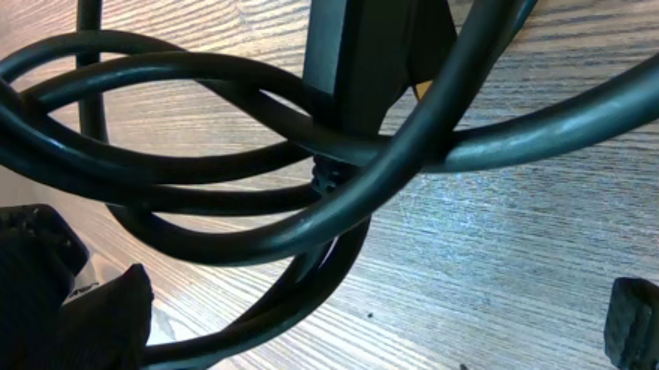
(1) How far is the plug located at 360,18 displaced sideways from the gripper fingers?
Solution: Left 0.2 inches
(2) How far away along the pointing direction is the plug located at 360,18 from the gripper fingertips?
Solution: ~0.7 inches
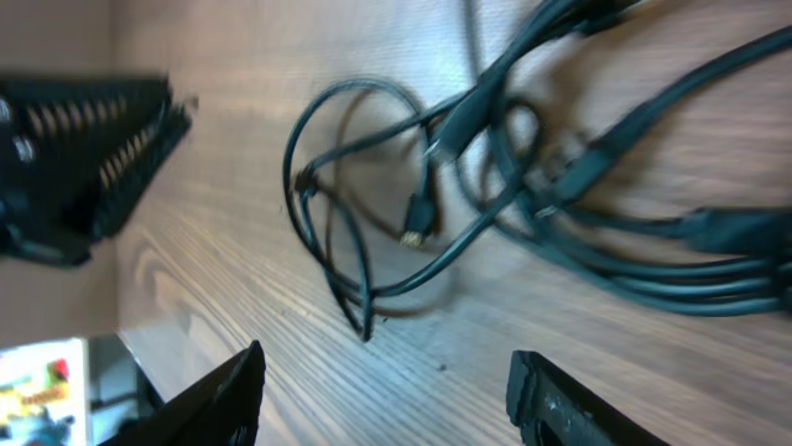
(3) How far is the small pale-tipped plug located at 417,227 displaced sideways from the gripper fingers?
Solution: Right 0.5 inches
(4) How far away along the pointing direction is the small pale-tipped plug located at 417,227 from the gripper fingertips?
Solution: ~5.1 inches
